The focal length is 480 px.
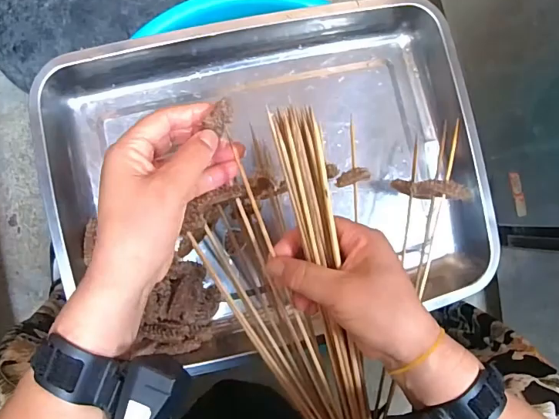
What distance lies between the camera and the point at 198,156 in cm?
29.7

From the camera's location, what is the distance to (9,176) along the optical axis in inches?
28.21

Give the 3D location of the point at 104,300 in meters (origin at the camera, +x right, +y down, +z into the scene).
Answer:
(-0.100, 0.055, 0.260)

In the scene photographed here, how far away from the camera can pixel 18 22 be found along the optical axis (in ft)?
2.17

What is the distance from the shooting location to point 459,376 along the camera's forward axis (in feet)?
0.92

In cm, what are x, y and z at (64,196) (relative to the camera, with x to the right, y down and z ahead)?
(-18.3, -0.6, 37.9)

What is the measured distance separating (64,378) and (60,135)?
221mm

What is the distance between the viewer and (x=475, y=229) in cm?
43.5

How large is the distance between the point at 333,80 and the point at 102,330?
0.31 m

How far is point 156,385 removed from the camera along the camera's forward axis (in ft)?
0.83

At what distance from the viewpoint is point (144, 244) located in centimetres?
26.8

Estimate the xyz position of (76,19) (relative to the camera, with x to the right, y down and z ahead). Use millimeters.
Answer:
(-334, -298, 677)

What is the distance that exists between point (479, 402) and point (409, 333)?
0.07 metres

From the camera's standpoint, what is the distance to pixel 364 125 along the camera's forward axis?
45.1 centimetres

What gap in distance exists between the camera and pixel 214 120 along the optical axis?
31.4cm

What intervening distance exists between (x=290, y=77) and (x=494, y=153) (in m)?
0.39
